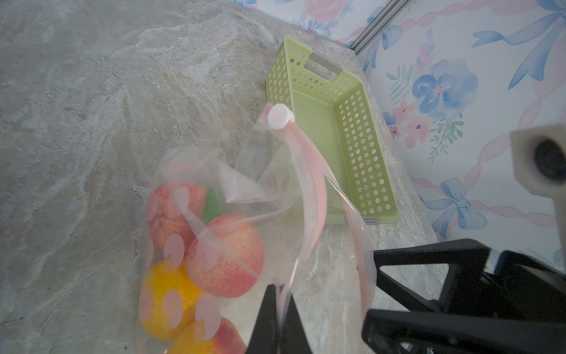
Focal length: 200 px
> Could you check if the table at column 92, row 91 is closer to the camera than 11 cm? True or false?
False
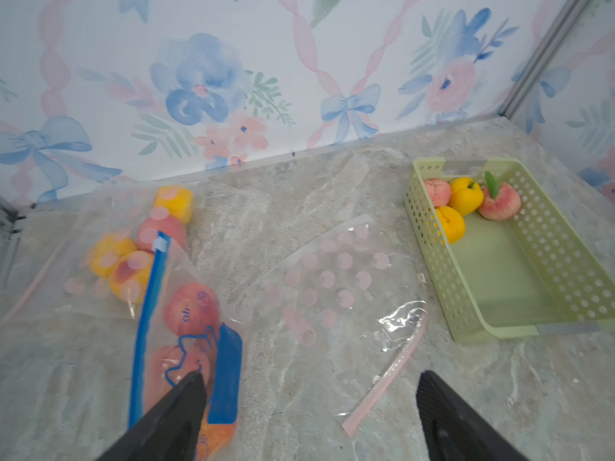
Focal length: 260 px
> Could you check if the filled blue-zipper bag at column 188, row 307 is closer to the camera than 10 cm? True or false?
False
